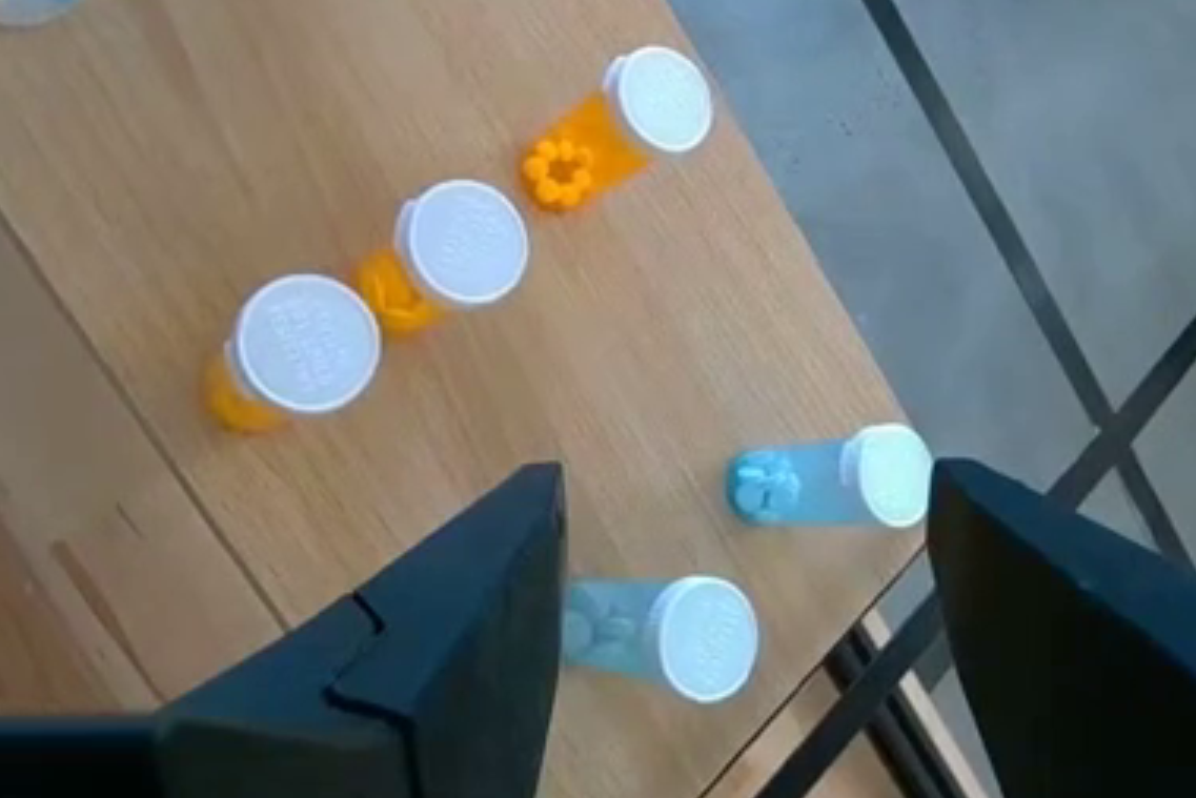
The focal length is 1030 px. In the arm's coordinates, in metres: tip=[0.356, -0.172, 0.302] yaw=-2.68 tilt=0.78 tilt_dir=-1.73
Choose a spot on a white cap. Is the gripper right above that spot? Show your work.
White cap: at (307, 335)
Where the gripper would land: (371, 542)
Error right in the image: about -0.030 m
Error up in the image: about 0.034 m
Image right, in the arm's axes = (cos(yaw), sin(yaw)) = (cos(-2.68), sin(-2.68)) = (-0.895, -0.445)
Image up, in the arm's axes = (-sin(yaw), cos(yaw)) = (0.445, -0.895)
Move = error right * image right + error up * image up = -0.030 * (-0.895, -0.445) + 0.034 * (0.445, -0.895) = (0.042, -0.017) m
Goal = tip + move = (0.356, -0.172) + (0.042, -0.017) = (0.398, -0.189) m
Distance to move = sqrt(0.042^2 + (-0.017)^2) = 0.045 m
Lined up (within 0.02 m)? 0.045 >= 0.02, so no
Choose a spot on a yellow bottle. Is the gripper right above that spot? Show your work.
Yellow bottle: at (635, 124)
Where the gripper would land: (371, 542)
Error right in the image: about 0.039 m
Error up in the image: about 0.094 m
Image right, in the arm's axes = (cos(yaw), sin(yaw)) = (cos(-2.68), sin(-2.68)) = (-0.895, -0.445)
Image up, in the arm's axes = (-sin(yaw), cos(yaw)) = (0.445, -0.895)
Move = error right * image right + error up * image up = 0.039 * (-0.895, -0.445) + 0.094 * (0.445, -0.895) = (0.007, -0.101) m
Goal = tip + move = (0.356, -0.172) + (0.007, -0.101) = (0.363, -0.273) m
Distance to move = sqrt(0.007^2 + (-0.101)^2) = 0.101 m
Lined up (within 0.02 m)? 0.101 >= 0.02, so no
